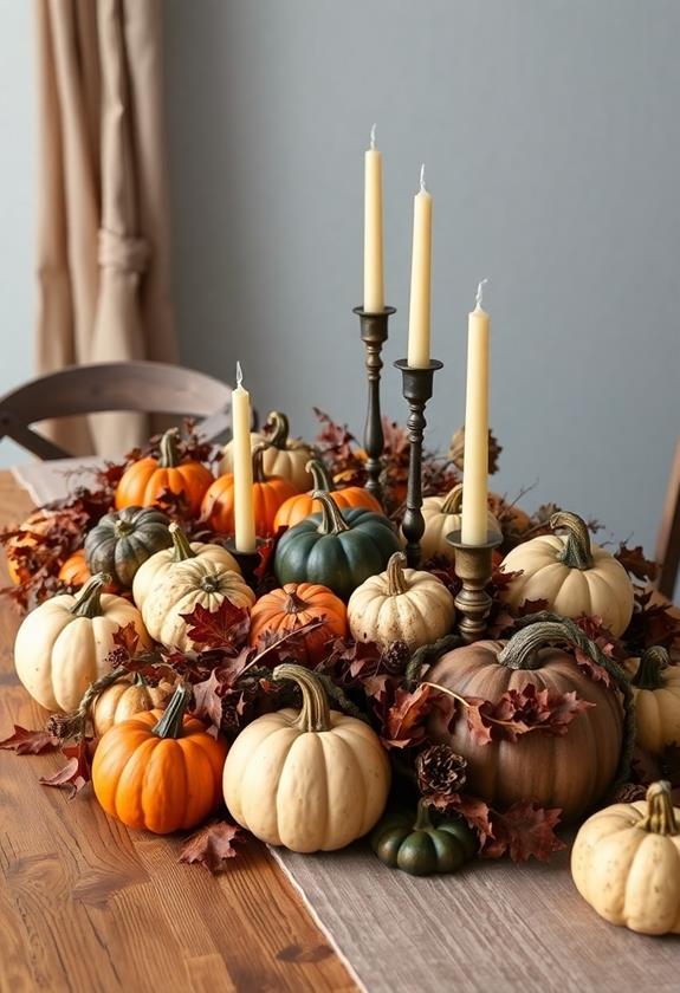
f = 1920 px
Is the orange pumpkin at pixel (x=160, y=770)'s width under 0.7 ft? yep
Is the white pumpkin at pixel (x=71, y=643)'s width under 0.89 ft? yep
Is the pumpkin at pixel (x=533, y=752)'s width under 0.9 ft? yep
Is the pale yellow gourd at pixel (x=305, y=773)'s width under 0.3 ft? nope
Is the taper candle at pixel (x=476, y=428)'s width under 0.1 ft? yep
